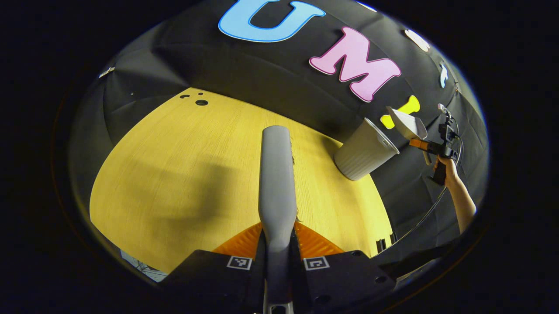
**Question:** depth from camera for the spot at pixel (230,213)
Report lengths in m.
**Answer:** roughly 0.243 m

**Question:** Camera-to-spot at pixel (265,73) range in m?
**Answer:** roughly 0.449 m

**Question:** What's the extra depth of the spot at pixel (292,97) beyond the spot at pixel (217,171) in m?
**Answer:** roughly 0.253 m

